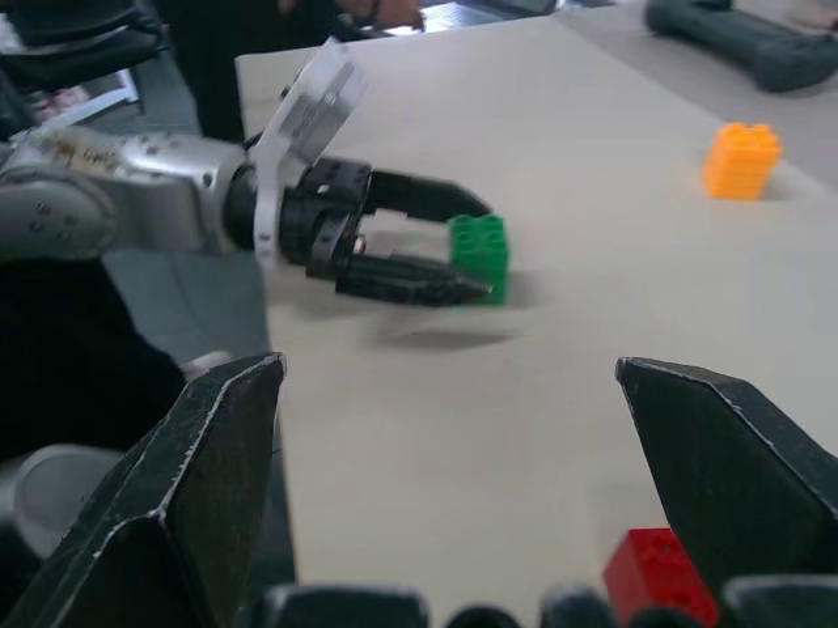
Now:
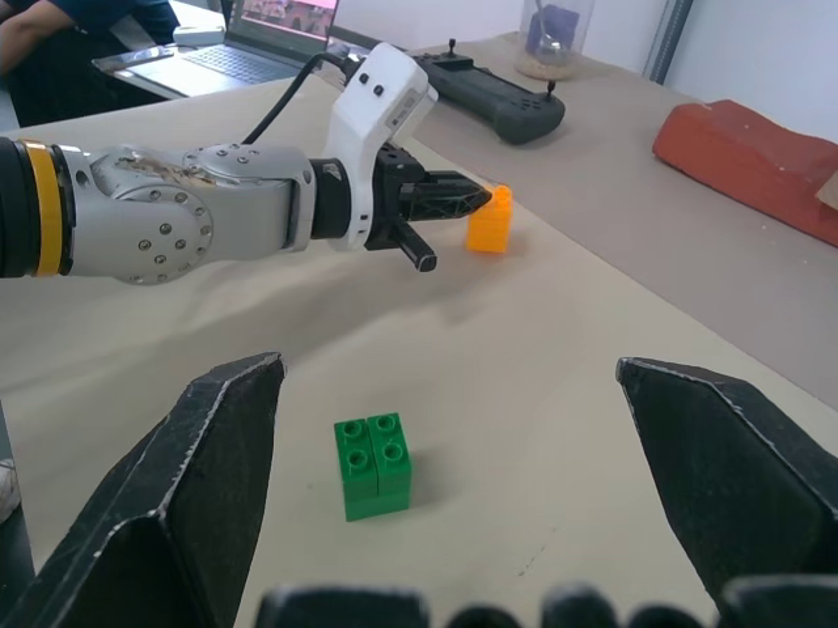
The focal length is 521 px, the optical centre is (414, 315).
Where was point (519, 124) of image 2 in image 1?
[786, 66]
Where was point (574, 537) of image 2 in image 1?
hidden
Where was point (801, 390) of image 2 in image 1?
out of view
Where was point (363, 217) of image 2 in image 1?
moved
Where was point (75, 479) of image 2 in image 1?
[305, 311]
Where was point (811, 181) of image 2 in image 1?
out of view
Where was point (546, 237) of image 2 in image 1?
[802, 186]
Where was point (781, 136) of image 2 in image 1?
out of view
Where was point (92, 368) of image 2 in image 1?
hidden
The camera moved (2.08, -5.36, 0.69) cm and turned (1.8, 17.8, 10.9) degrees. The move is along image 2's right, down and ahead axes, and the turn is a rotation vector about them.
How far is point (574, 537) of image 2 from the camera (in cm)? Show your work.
In image 1: hidden, so can't triangulate
Depth ≈ 23.8 cm
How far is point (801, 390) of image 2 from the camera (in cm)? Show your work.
In image 1: out of view, so can't triangulate
Depth ≈ 30.8 cm
